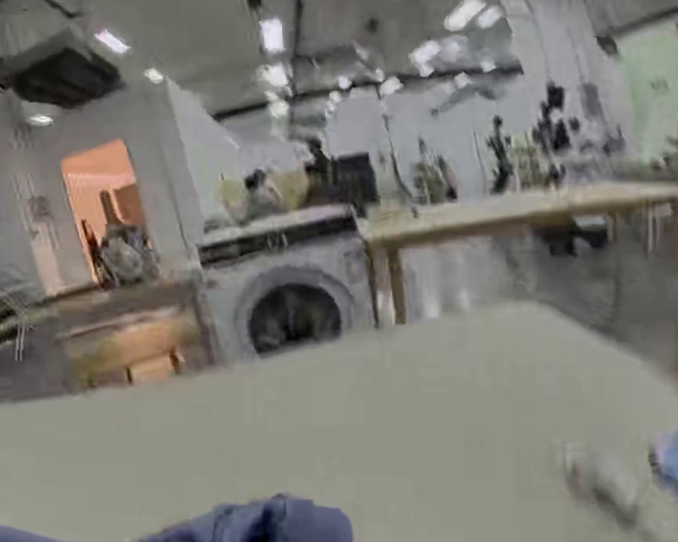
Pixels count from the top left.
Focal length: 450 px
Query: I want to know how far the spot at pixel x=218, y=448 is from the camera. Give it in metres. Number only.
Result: 0.704
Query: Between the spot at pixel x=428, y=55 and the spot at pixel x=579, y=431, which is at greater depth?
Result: spot at pixel x=428, y=55
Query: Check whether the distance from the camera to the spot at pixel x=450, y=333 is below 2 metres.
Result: Yes
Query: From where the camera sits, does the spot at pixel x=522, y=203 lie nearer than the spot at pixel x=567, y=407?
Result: No
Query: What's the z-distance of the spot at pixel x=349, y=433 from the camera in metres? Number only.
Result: 0.700
